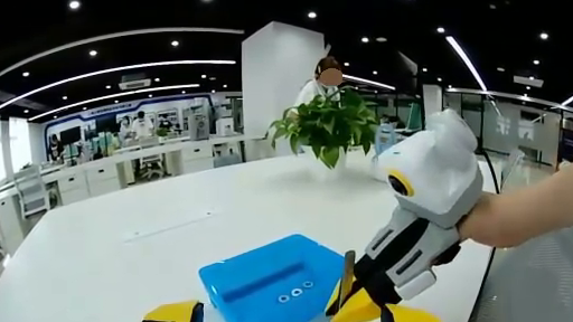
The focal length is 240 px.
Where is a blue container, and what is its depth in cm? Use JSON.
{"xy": [273, 287], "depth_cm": 31.3}
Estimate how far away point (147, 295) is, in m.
0.28
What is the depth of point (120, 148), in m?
4.12
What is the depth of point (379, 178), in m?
0.81
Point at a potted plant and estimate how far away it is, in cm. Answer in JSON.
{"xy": [332, 124], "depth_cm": 70.3}
